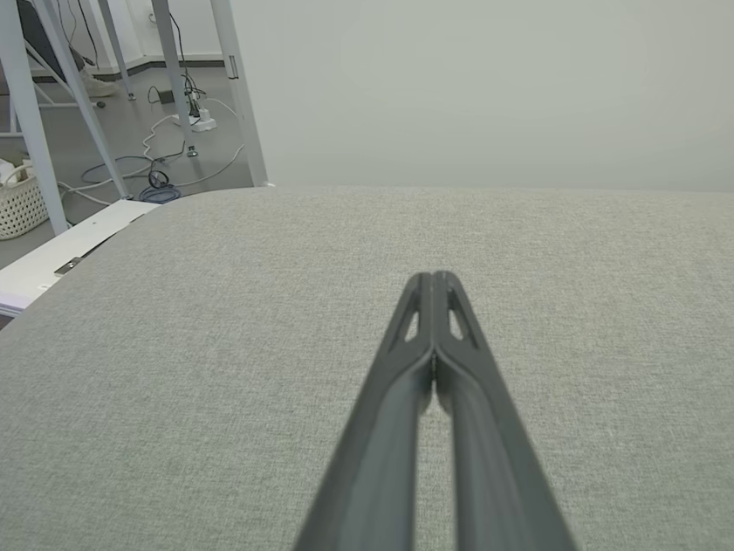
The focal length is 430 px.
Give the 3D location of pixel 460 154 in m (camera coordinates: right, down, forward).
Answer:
(0.156, -0.204, 0.688)

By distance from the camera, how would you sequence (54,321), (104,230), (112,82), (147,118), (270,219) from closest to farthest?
(54,321), (270,219), (104,230), (147,118), (112,82)

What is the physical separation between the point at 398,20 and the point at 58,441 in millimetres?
602

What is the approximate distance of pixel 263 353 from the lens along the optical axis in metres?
0.286

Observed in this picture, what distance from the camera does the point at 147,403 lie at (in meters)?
0.266

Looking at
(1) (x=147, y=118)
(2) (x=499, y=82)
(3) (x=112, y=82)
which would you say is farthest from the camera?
(3) (x=112, y=82)

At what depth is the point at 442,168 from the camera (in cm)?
70.9

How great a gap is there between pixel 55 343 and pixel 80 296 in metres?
0.058

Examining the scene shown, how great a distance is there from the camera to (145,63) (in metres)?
2.695

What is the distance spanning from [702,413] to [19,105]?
1.243 metres

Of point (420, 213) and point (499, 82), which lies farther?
point (499, 82)

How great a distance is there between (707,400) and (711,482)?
0.049 meters

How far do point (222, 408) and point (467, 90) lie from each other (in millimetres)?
564

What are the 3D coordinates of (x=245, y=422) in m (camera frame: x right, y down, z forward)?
(-0.067, 0.082, 0.248)

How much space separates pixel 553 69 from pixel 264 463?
0.623 metres

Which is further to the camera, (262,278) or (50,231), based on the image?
(50,231)

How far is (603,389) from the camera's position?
9.14 inches

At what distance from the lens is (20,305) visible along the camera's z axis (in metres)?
0.704

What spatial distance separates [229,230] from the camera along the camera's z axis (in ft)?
1.387

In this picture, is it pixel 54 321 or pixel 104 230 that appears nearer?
pixel 54 321

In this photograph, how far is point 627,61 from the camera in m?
0.552

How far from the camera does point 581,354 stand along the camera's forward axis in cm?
25.2

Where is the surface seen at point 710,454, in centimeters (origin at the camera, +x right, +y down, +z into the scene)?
(17.5, 9.2, 19.8)
